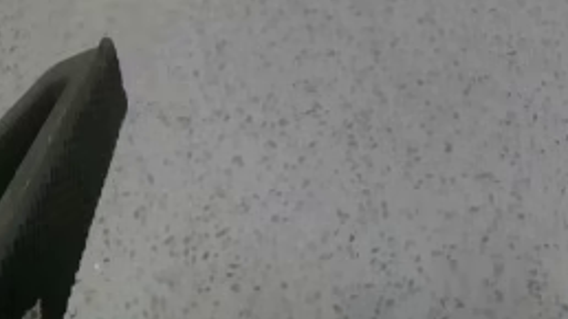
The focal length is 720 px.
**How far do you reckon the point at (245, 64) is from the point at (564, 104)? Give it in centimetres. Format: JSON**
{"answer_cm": 15.9}

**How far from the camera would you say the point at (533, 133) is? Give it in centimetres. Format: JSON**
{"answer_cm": 32.8}

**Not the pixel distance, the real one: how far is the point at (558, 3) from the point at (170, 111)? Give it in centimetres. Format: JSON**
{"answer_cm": 22.2}

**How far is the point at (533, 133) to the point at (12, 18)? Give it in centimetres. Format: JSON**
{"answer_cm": 27.7}

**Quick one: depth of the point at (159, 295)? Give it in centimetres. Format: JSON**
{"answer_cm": 28.4}

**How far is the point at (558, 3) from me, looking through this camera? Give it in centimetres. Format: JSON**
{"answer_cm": 38.8}

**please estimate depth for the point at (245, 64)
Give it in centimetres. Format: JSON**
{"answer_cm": 36.1}

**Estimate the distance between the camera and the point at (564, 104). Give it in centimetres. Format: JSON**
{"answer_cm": 33.9}

